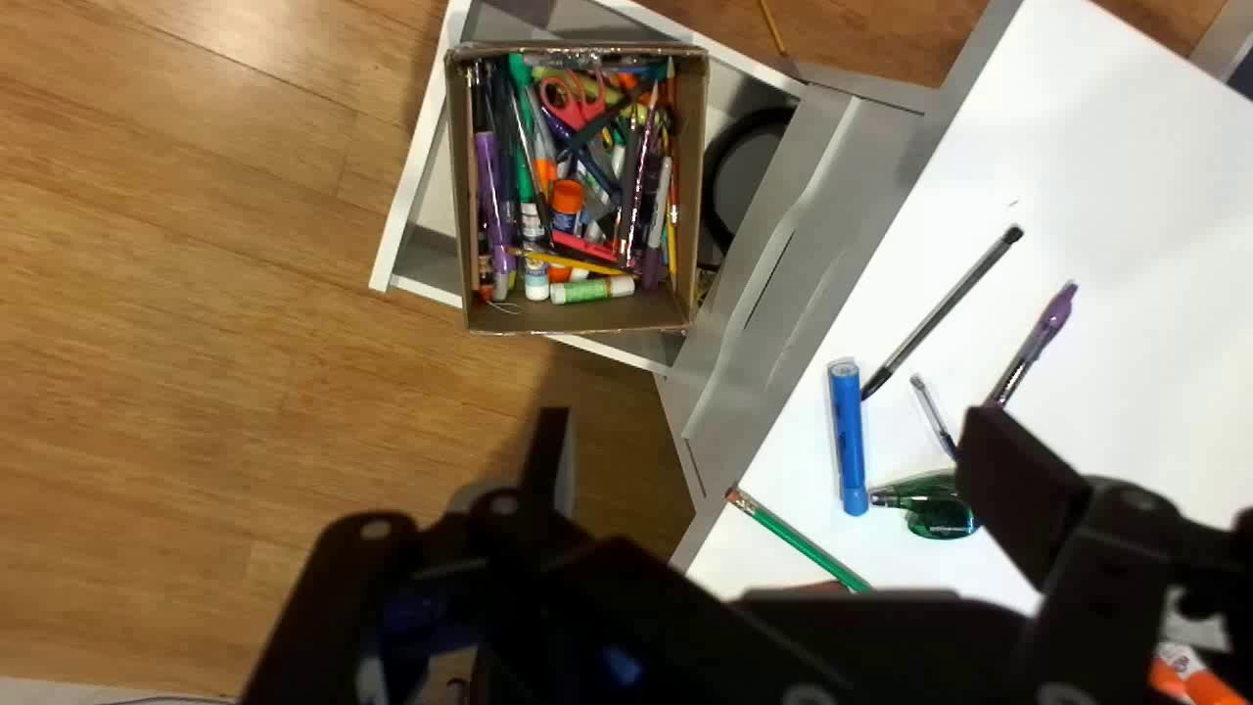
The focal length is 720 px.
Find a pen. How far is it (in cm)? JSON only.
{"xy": [1011, 236], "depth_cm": 43.8}
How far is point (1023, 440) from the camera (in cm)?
13.8
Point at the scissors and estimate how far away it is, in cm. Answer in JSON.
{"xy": [563, 94], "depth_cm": 59.5}
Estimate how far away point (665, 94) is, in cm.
61.7
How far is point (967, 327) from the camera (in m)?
0.464
